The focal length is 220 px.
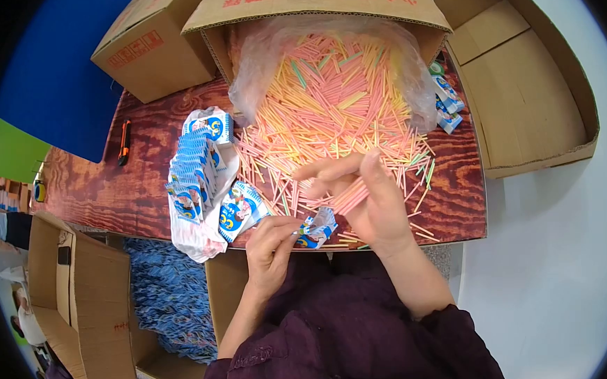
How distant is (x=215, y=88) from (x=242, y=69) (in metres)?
0.207

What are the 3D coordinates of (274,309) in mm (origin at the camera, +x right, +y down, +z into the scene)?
(-61, 244, 391)

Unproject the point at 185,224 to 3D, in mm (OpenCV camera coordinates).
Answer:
(-259, 74, 420)

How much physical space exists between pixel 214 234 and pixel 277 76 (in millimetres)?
337

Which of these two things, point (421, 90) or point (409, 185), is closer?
point (421, 90)

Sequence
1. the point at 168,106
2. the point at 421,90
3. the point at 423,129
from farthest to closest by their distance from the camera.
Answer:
the point at 168,106 → the point at 423,129 → the point at 421,90

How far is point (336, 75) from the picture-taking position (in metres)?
0.388

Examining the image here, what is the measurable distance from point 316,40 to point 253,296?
0.480m

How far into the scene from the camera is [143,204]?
1.432 feet

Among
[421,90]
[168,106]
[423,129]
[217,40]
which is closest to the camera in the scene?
[421,90]

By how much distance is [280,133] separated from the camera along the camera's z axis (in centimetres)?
40.3

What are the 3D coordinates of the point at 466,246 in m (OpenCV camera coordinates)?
(0.797, 0.279, 0.813)

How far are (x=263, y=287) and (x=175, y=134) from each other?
425mm

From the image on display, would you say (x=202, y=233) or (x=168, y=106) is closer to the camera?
(x=202, y=233)

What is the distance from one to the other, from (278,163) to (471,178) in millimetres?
447

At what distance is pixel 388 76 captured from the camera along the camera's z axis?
1.241 feet

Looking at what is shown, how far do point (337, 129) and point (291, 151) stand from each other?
0.098 metres

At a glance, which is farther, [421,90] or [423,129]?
[423,129]

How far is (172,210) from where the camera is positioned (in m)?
0.425

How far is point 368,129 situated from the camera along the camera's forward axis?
40.0 centimetres

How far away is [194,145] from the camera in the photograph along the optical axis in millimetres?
368

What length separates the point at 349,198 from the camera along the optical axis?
8.60 inches

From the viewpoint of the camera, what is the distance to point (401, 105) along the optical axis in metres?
0.398
